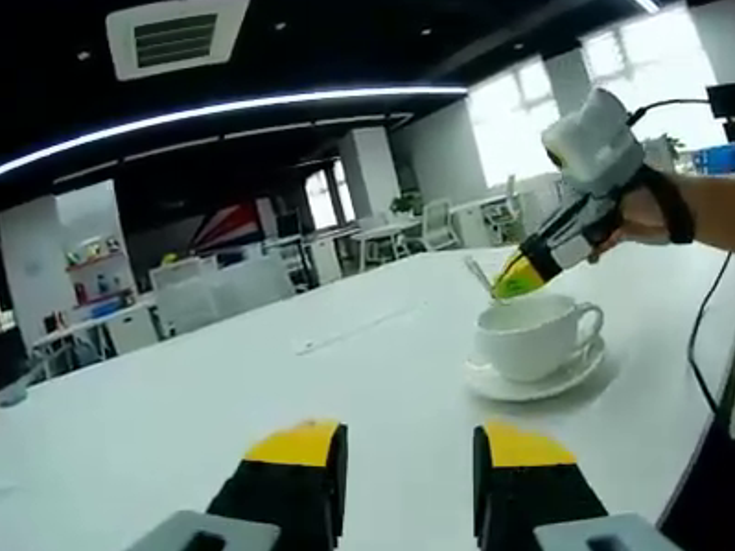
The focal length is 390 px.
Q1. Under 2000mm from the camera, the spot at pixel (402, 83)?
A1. no

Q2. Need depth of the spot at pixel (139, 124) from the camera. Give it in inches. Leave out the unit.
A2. 128.0

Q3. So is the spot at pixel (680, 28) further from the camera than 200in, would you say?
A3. no

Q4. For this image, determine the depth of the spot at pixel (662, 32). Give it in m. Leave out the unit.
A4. 2.742

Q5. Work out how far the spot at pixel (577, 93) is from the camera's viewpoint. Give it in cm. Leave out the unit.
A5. 398.0

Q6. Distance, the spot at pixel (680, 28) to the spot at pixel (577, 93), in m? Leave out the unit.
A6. 1.679

